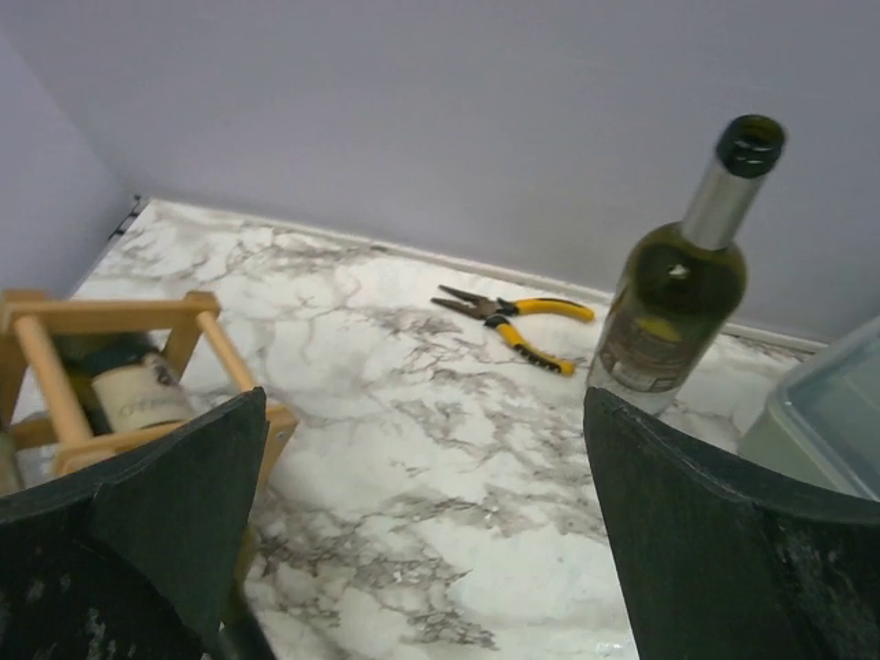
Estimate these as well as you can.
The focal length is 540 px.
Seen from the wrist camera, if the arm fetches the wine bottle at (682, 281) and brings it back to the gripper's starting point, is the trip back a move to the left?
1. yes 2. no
1.
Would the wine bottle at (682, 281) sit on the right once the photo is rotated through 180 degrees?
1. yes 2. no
2.
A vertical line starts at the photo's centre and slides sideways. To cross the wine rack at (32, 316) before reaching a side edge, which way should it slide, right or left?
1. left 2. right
1.
